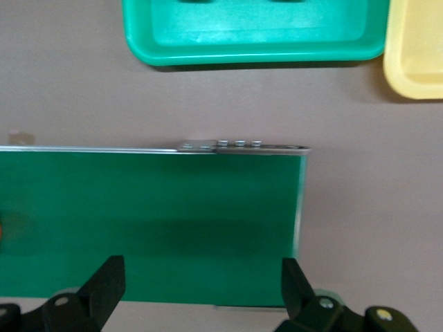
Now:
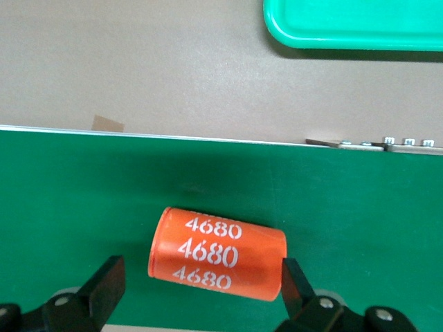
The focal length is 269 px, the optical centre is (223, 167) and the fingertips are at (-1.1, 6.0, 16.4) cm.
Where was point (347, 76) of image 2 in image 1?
[214, 84]
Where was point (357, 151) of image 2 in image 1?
[190, 154]
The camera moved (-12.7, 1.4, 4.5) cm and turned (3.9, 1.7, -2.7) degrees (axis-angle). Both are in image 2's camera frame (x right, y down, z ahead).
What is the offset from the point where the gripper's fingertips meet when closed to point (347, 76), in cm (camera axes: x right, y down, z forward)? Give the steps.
Match in image 1: (214, 84)
Lens distortion: small
Corrected for the turn = (214, 84) rotated by (-3.9, -1.7, 2.7) degrees = (210, 103)
Parallax in x = 210 − 347 = -137 px
Pixels from centre = 210 − 223 = -13 px
Depth = (focal length × move right − pixels from centre × move ahead) ÷ parallax = (269 × (-12.7) − (-13) × 4.5) ÷ (-137) = (-3416.3 − (-58.5)) ÷ (-137) = -3357.8 ÷ (-137) = 24.5 cm
Right of the camera ≈ 11.5 cm
Down from the camera ≈ -8.4 cm
Offset = (right, down, depth) − fingertips = (11.5, -8.4, 24.5) − (-1.1, 6.0, 16.4) = (12.6, -14.4, 8.1) cm
Would closing now pinch that exact spot? no
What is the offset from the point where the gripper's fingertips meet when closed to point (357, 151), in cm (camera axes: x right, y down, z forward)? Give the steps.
Match in image 1: (190, 154)
Lens distortion: small
Corrected for the turn = (190, 154) rotated by (-3.9, -1.7, 2.7) degrees = (182, 171)
Parallax in x = 182 − 357 = -175 px
Pixels from centre = 182 − 223 = -41 px
Depth = (focal length × move right − pixels from centre × move ahead) ÷ parallax = (269 × (-12.7) − (-41) × 4.5) ÷ (-175) = (-3416.3 − (-184.5)) ÷ (-175) = -3231.8 ÷ (-175) = 18.5 cm
Right of the camera = (x − centre x) × depth ÷ focal length = (357 − 223) × 18.5 ÷ 269 = 9.2 cm
Down from the camera = (y − centre y) × depth ÷ focal length = (151 − 167) × 18.5 ÷ 269 = -1.1 cm
Offset = (right, down, depth) − fingertips = (9.2, -1.1, 18.5) − (-1.1, 6.0, 16.4) = (10.3, -7.1, 2.1) cm
Would closing now pinch that exact spot? no
